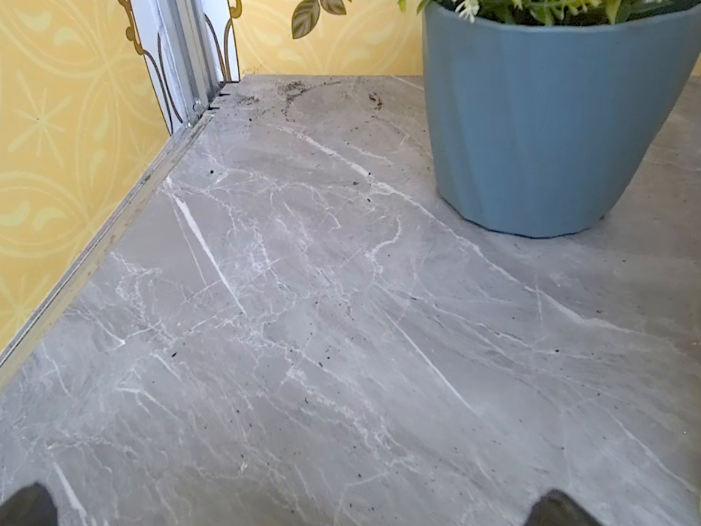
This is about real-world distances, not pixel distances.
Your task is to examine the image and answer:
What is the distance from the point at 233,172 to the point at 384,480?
9.78 inches

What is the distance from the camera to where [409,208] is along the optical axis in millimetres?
341

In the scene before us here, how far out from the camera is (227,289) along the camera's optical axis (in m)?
0.294

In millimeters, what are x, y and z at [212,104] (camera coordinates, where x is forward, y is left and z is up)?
(507, 150, 159)

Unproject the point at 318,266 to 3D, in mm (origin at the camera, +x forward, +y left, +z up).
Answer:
(305, 22, -1)

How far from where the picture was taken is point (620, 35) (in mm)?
216

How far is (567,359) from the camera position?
25.5 cm

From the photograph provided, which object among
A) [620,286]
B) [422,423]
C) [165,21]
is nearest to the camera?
[422,423]

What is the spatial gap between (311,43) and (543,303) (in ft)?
1.136

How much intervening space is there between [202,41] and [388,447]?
1.430 ft

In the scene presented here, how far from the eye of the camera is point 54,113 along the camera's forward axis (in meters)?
0.342

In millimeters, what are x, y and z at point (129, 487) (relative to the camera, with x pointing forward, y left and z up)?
(212, 99, -93)

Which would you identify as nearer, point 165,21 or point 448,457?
point 448,457

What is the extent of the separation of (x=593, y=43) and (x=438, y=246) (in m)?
0.131

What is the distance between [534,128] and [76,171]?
0.332 meters

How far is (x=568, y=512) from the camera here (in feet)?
0.307

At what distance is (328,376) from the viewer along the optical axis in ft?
0.822

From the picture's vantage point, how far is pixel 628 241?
1.018 feet

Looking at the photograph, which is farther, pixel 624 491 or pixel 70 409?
pixel 70 409

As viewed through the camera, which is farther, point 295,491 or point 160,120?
point 160,120

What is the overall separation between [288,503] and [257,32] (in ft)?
1.428

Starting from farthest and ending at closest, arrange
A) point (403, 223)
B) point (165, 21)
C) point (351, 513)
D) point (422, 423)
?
point (165, 21)
point (403, 223)
point (422, 423)
point (351, 513)

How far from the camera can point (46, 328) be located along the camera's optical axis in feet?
0.906
